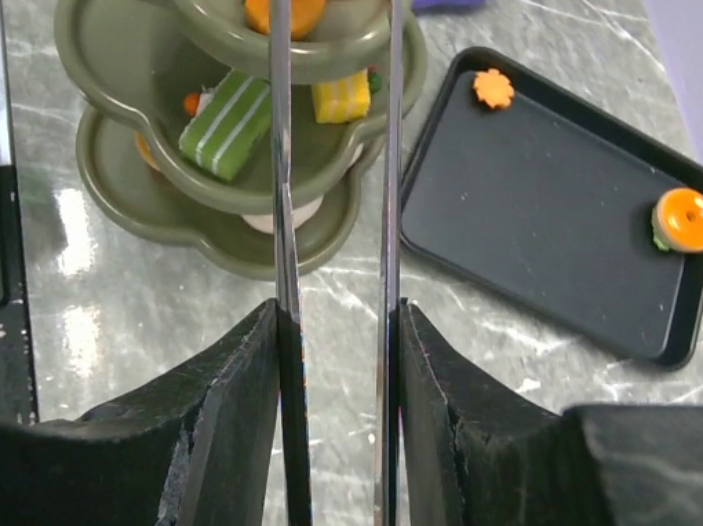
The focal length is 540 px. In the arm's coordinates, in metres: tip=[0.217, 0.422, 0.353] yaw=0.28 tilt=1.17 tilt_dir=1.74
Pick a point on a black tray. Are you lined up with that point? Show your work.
Black tray: at (516, 193)
Where the gripper would land, going straight down: (262, 377)
Error right in the image ≈ 0.249 m
Error up in the image ≈ 0.189 m
Image right, in the arm's axes = (cos(yaw), sin(yaw)) = (cos(0.28), sin(0.28)) = (0.961, 0.276)
Image up, in the arm's axes = (-sin(yaw), cos(yaw)) = (-0.276, 0.961)
Move = error right × image right + error up × image up = 0.249 × (0.961, 0.276) + 0.189 × (-0.276, 0.961) = (0.187, 0.250) m
Goal = tip + move = (0.217, 0.422) + (0.187, 0.250) = (0.404, 0.672) m
Length of the move = √(0.187² + 0.250²) = 0.312 m
Lined up (within 0.02 m)? 0.312 ≥ 0.02, so no
